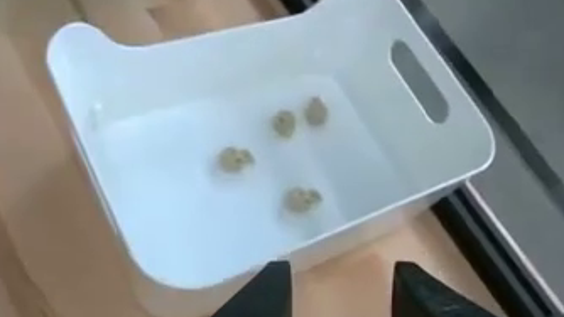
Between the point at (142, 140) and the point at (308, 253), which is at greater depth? The point at (142, 140)
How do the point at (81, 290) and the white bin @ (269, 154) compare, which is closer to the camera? The point at (81, 290)
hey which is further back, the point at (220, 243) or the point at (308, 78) The point at (308, 78)
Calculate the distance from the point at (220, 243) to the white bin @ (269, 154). 67 mm
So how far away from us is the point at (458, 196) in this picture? 339 mm
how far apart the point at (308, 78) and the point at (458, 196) 126 mm
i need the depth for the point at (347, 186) 336 mm
